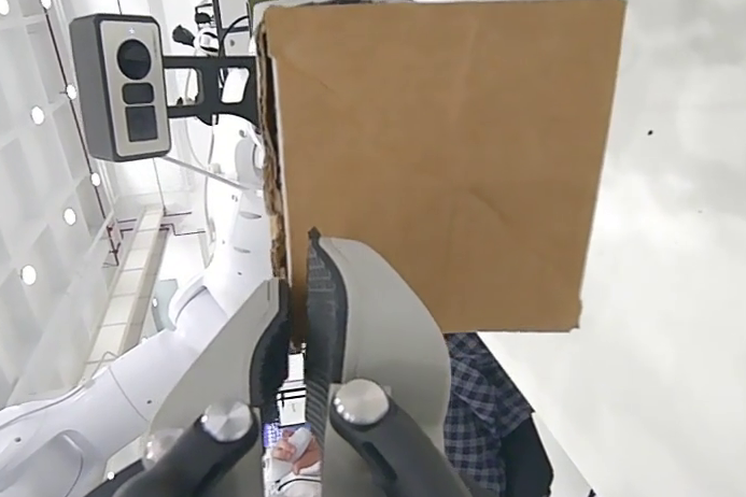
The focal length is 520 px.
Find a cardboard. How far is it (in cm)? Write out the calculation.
Pixel: (442, 136)
Endpoints: (440, 3), (449, 331)
Apparent size = √((449 - 440)² + (331 - 3)²) = 328 px
Actual size ≈ 8.6 cm
Distance = focal length × actual size / apparent size = 520 × 8.6 / 328 = 13.6 cm
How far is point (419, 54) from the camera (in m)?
0.122
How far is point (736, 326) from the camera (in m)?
0.228
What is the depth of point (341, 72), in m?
0.123
